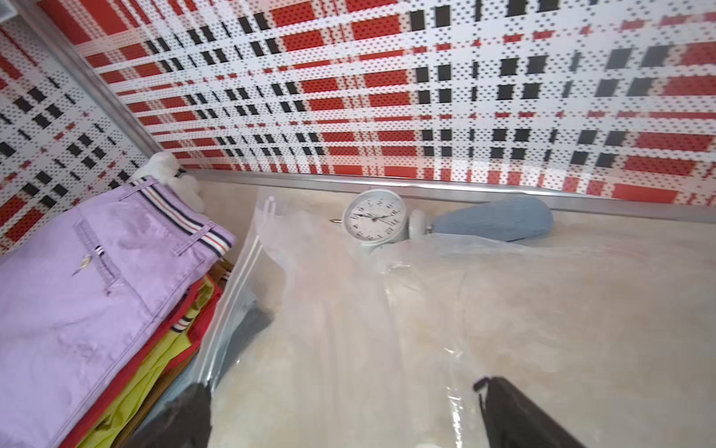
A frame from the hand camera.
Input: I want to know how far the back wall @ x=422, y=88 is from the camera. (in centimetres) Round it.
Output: That's 45 cm.
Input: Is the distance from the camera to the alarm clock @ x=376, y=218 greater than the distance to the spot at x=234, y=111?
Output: no
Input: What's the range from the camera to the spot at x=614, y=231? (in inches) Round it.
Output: Approximately 17 in.
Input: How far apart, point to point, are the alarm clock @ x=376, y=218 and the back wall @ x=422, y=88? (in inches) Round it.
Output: roughly 8 in
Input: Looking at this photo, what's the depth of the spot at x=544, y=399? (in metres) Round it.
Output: 0.32 m, roughly.
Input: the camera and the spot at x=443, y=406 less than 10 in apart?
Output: no
